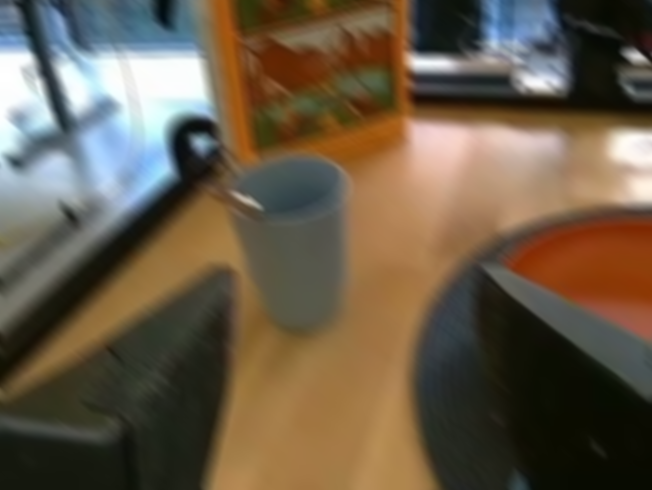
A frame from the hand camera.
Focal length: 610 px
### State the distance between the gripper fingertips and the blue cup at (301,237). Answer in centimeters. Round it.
26 cm

